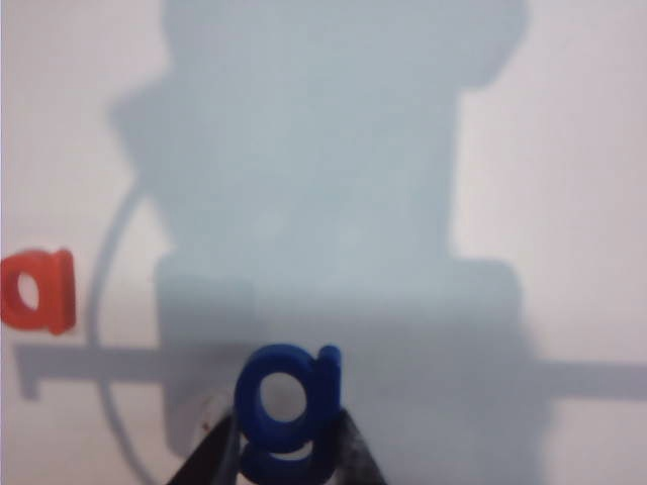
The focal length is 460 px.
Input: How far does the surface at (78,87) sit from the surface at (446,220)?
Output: 95 mm
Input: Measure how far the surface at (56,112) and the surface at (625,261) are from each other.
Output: 145 mm
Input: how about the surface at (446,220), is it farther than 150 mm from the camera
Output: no
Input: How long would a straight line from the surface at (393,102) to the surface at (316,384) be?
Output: 67 mm
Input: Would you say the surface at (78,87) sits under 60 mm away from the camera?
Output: no
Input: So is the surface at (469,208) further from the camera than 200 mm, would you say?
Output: no
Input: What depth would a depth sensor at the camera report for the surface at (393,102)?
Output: 108 mm
